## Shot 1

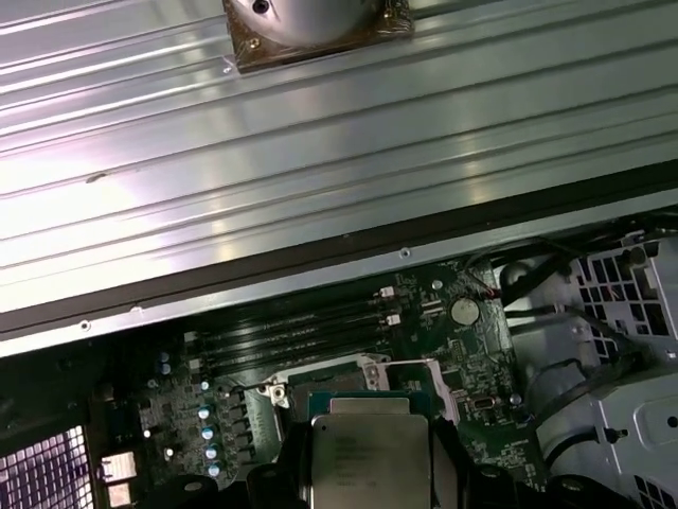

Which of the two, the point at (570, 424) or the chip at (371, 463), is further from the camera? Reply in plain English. The farther one is the point at (570, 424).
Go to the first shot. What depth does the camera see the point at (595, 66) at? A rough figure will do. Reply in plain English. About 36 cm from the camera.
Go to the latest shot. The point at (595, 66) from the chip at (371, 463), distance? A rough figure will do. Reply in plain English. They're about 39 cm apart.
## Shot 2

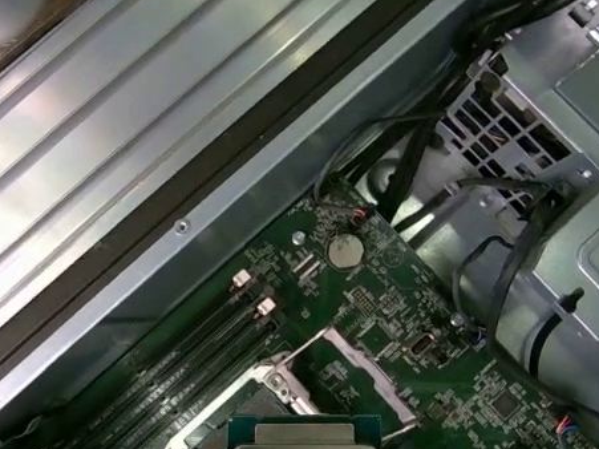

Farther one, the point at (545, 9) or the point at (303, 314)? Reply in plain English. It would be the point at (303, 314).
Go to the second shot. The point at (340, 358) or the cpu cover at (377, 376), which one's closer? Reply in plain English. Going with the cpu cover at (377, 376).
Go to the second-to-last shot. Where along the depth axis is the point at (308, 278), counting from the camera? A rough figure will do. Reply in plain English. Estimated at 17 cm.
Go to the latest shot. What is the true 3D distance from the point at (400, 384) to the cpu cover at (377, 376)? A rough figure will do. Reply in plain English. approx 6 cm
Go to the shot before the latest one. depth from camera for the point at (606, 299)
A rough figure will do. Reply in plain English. About 29 cm.
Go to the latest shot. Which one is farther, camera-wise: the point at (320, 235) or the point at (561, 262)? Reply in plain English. The point at (320, 235).
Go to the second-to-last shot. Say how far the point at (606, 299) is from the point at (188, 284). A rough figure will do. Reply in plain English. approx 28 cm
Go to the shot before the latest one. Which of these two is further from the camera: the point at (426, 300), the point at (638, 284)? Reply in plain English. It's the point at (426, 300).
